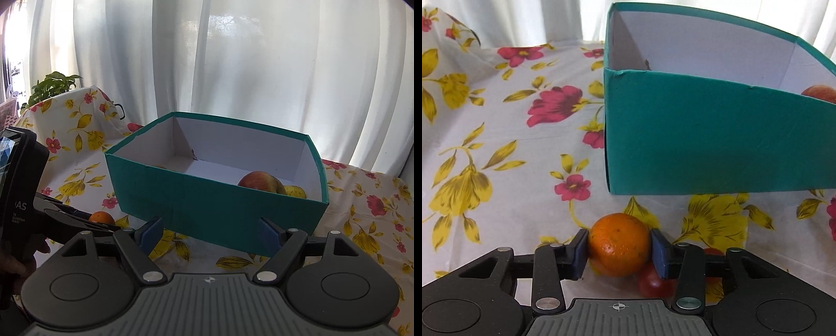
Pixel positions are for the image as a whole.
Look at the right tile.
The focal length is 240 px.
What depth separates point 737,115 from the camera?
129 millimetres

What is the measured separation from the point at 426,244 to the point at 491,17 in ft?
1.376

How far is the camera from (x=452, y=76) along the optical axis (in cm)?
25.8

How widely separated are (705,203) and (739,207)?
32 mm

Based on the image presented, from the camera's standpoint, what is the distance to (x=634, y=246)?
0.122 m

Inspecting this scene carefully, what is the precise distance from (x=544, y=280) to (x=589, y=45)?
16.48 inches

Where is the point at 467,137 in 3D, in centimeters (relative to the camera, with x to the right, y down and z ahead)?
(-19.0, -3.8, 23.4)

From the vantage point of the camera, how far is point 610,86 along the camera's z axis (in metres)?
0.118

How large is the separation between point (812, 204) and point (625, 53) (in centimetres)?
29.2

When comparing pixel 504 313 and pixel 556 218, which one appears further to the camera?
pixel 556 218

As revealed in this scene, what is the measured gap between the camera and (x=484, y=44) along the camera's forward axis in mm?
377

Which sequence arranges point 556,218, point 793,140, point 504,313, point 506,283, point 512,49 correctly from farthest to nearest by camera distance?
1. point 512,49
2. point 556,218
3. point 793,140
4. point 506,283
5. point 504,313

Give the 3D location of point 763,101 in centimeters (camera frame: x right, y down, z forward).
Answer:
(7.9, -3.9, 12.0)

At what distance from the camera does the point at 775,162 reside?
0.164 m

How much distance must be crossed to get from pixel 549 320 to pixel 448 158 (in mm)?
249

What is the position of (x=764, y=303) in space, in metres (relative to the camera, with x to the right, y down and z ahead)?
(0.039, 0.038, 0.052)

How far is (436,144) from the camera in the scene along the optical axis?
22.4cm

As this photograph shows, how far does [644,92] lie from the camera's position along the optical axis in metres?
0.119

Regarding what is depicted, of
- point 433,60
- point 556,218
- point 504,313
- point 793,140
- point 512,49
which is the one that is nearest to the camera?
point 504,313

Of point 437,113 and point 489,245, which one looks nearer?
point 489,245

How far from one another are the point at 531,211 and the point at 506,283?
114 mm

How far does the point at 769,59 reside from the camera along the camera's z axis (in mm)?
292

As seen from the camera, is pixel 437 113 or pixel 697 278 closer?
pixel 697 278
